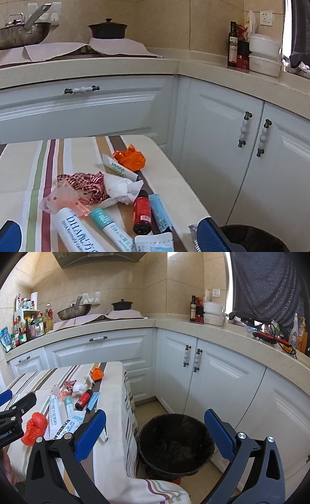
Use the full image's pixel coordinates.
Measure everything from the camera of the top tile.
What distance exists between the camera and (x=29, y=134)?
0.628 m

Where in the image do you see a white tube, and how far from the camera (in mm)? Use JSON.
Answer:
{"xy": [120, 168], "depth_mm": 357}

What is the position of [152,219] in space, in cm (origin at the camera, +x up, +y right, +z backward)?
(-12.4, 0.0, -27.5)

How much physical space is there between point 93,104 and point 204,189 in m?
0.552

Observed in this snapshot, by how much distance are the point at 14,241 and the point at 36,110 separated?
0.632 metres

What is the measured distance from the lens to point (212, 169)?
2.674ft

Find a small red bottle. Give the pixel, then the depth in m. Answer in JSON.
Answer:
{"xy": [141, 212], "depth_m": 0.253}

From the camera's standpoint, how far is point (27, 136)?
0.625 metres

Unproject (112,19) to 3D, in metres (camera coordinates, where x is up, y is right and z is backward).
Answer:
(0.659, -0.221, -1.201)

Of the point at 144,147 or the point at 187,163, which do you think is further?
the point at 187,163

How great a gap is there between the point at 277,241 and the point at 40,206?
1.820 ft

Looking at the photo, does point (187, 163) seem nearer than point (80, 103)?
No

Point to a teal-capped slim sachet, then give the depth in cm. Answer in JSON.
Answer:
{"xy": [112, 232], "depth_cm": 23.1}

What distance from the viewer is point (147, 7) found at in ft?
3.823

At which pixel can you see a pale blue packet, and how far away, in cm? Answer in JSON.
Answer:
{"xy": [160, 213], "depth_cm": 26.8}

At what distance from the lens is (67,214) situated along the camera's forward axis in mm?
221

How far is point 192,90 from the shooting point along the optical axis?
0.856m

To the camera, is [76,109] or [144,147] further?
[76,109]

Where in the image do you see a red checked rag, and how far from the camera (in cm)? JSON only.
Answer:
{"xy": [84, 185], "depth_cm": 29.9}

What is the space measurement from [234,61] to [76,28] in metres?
0.865

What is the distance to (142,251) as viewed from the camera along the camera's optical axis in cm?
20.2

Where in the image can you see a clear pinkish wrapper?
(63, 199)

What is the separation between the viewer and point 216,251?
0.086 metres
